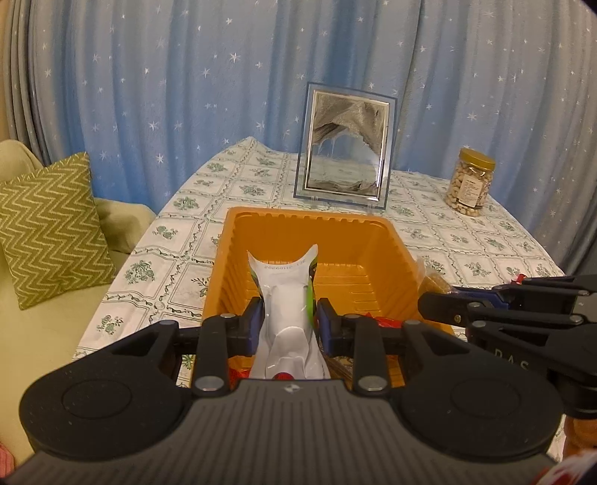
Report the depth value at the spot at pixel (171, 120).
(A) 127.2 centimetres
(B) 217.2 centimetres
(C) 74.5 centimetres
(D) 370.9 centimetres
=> (C)
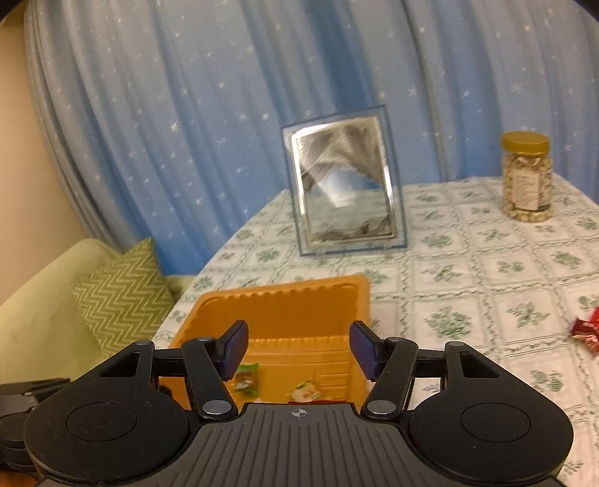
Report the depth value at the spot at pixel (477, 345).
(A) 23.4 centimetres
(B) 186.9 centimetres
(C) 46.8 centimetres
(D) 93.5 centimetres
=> (A)
